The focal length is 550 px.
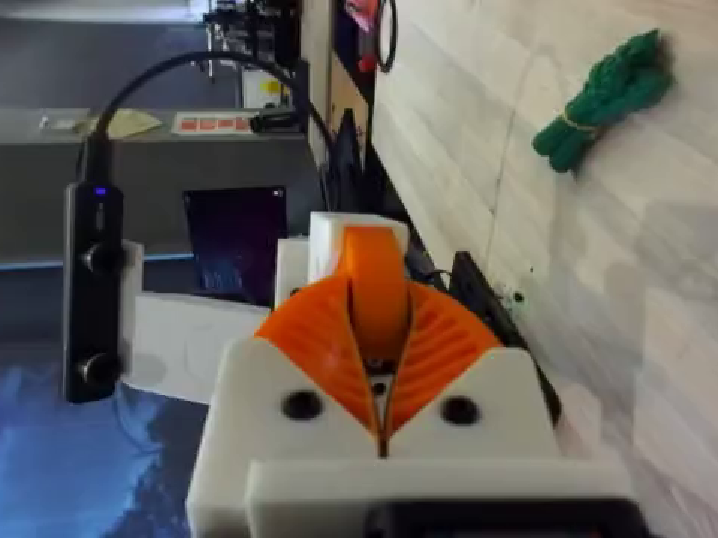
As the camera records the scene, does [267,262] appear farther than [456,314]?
Yes

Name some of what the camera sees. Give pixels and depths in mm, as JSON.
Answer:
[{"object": "dark-green vegetable", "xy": [602, 97], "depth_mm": 280}]

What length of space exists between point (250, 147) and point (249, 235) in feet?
4.06

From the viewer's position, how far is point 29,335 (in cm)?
271.6

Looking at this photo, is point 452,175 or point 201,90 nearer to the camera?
point 452,175

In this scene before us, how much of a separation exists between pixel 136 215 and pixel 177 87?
2649mm

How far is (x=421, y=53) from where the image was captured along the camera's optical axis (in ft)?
2.07

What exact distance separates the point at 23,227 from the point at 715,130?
322.2cm

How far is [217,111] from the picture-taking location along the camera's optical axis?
3.53 m

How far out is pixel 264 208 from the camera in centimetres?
205.0

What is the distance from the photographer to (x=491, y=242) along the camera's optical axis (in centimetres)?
47.5

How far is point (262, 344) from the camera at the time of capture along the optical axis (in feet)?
0.53

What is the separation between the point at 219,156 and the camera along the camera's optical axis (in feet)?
10.32

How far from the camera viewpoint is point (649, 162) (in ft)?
0.92

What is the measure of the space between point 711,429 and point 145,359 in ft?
0.96

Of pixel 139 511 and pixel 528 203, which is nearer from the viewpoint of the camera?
pixel 528 203

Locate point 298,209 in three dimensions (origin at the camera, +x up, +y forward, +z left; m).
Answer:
(0.338, 3.126, 0.345)

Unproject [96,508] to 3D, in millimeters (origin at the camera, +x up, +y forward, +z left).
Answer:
(-975, 2251, 1064)
